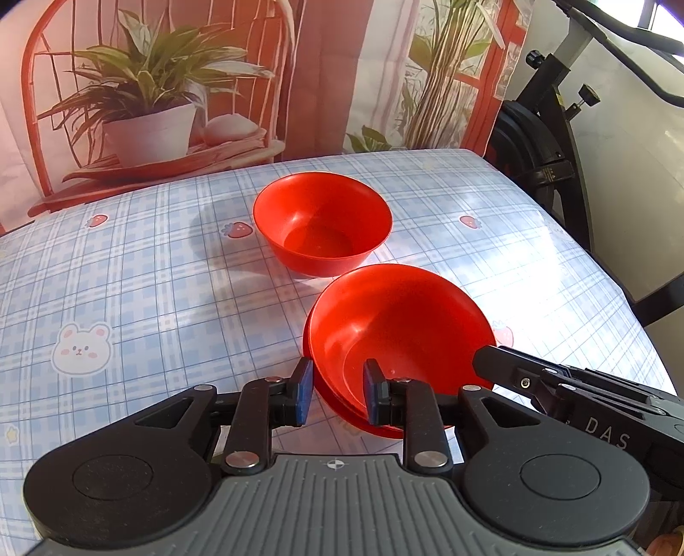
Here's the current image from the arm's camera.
Input: Estimate the distance from the camera to the table @ (150, 264). Give it in millimetres.
Output: 253
Input: What distance is there between the table @ (150, 264) and the lone red bowl @ (322, 223)? Give it in millimetres.
Output: 165
Input: distance from the surface at (231, 371) to the surface at (480, 269)? Give it in millimetres.
Output: 254
Input: Estimate, in the real 3D scene, the distance from the surface at (345, 150) to the printed backdrop @ (171, 85). Give it in millimetres.
Output: 323
Input: Is the lone red bowl @ (322, 223) in excess of 190 mm from the lens?
Output: Yep.
Input: Distance to the printed backdrop @ (171, 85) exceeds distance to the surface at (192, 249) by how much? Give it in millimetres.
Output: 47
